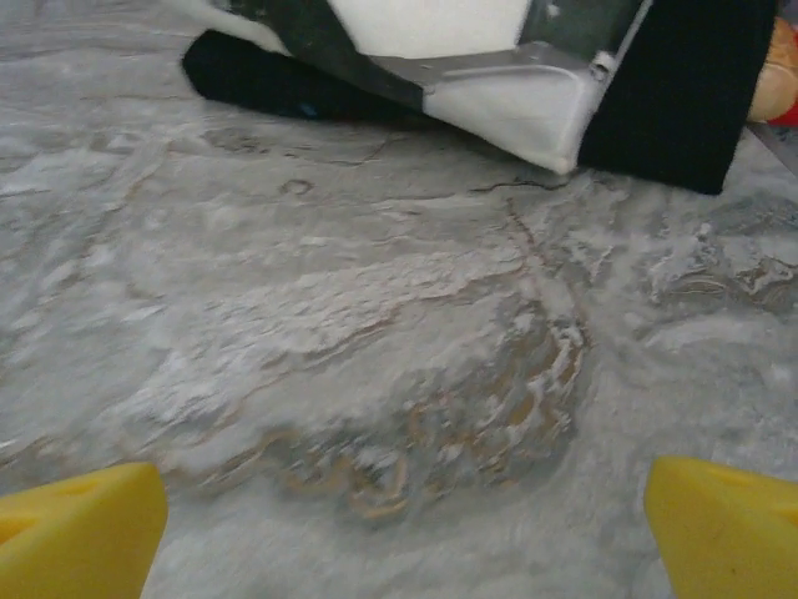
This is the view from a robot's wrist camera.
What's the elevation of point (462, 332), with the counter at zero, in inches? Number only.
0.0
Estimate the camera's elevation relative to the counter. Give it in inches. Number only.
5.8
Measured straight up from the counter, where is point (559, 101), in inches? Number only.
1.9
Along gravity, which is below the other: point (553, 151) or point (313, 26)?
point (553, 151)
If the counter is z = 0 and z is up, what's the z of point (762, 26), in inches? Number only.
1.7
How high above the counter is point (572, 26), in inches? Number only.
2.7
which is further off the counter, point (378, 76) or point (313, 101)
point (378, 76)
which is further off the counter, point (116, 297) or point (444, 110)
point (444, 110)
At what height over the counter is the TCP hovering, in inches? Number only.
2.0
